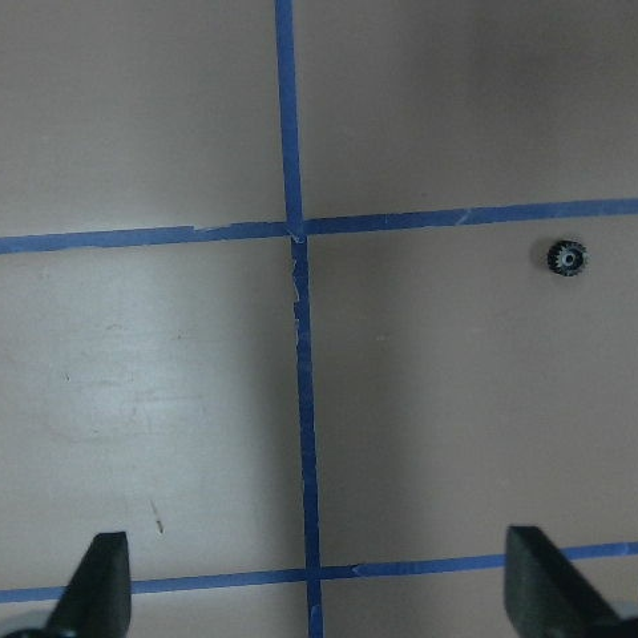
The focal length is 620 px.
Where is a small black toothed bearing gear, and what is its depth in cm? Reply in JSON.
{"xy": [568, 255], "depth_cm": 38.5}
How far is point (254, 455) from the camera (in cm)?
41.0
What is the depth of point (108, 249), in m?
0.378
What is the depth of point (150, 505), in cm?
41.5
